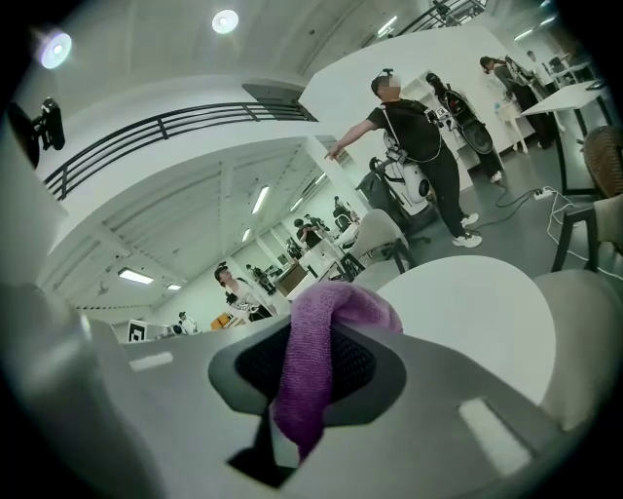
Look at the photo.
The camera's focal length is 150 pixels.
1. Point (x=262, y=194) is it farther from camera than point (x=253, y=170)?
yes
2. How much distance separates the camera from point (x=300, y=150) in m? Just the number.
3.13
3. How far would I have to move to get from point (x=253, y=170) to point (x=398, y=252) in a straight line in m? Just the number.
2.95
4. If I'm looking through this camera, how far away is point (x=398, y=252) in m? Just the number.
0.74
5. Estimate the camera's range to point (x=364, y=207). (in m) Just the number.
2.44
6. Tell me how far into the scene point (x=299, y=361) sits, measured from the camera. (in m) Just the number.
0.07
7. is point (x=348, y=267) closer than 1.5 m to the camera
yes
